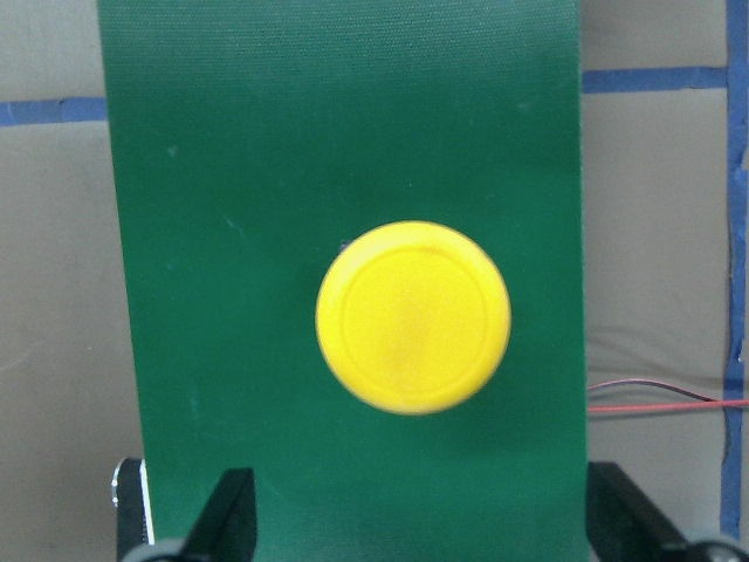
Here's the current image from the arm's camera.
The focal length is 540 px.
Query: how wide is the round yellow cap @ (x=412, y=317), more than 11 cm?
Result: No.
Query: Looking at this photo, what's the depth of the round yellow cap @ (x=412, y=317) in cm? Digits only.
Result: 14.2
